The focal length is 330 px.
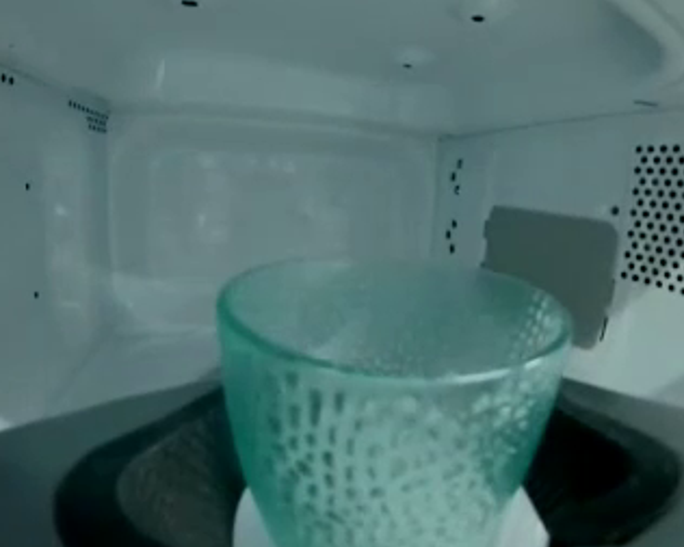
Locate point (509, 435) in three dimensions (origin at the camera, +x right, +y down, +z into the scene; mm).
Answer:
(30, 31, 54)

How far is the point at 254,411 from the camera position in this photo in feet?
0.203

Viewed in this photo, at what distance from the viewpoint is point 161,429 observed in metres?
0.060

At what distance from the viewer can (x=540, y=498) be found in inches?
2.58

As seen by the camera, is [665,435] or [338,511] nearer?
[665,435]

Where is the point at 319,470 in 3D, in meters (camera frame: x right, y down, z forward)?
(-0.005, 0.037, 0.058)

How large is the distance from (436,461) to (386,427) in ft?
0.041

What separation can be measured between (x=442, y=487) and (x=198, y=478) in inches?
2.03

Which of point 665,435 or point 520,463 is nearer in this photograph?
point 665,435

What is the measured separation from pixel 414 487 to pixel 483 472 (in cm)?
1.4

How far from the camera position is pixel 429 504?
0.058m

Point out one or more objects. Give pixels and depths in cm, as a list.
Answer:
- cup (395, 416): 5.0 cm

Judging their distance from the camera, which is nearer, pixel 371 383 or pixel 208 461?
pixel 371 383

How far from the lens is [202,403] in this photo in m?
0.072

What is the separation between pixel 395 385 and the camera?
48 millimetres

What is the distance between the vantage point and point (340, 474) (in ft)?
0.187

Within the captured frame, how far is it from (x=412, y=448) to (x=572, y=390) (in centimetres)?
4.3

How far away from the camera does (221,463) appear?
7.6 centimetres
